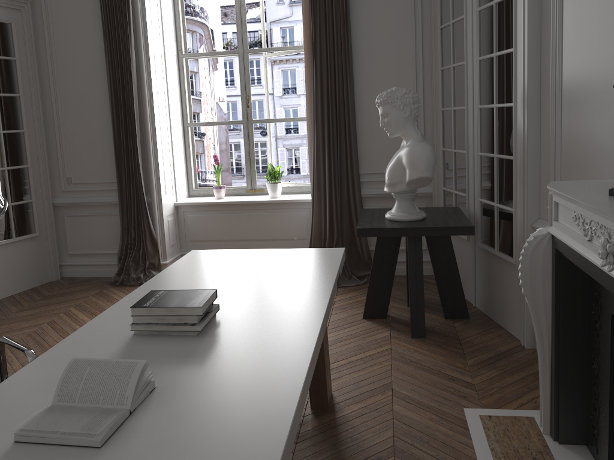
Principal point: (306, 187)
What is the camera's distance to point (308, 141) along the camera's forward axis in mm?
4806

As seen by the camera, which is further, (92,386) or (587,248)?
(587,248)

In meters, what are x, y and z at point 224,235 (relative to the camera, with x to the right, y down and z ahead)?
(-0.86, 0.51, 5.52)

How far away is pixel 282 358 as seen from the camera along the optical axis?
1629mm

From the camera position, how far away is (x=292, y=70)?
330 inches

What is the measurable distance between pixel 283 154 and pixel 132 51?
12.8 feet

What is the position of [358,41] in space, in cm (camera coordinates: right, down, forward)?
(46, -130, 473)

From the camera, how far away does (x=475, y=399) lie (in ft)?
8.97

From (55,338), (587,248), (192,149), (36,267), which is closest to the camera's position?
(587,248)

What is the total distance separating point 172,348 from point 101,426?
503 mm

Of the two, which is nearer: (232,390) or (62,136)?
(232,390)

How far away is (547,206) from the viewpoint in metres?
3.10

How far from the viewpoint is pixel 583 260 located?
1.92 metres

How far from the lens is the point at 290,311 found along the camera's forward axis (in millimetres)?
2032

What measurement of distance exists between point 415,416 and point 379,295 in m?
1.30

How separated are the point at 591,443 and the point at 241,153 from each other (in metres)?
6.96

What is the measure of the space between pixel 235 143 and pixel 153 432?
7.47 m

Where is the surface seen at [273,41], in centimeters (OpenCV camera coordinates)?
(-52, -230, 835)

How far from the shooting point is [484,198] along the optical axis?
378cm

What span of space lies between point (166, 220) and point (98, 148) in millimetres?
974

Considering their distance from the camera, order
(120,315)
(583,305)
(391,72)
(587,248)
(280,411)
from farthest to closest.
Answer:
(391,72) > (583,305) > (120,315) > (587,248) > (280,411)

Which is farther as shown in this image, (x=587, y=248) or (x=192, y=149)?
(x=192, y=149)

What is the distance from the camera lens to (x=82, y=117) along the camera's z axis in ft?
17.1
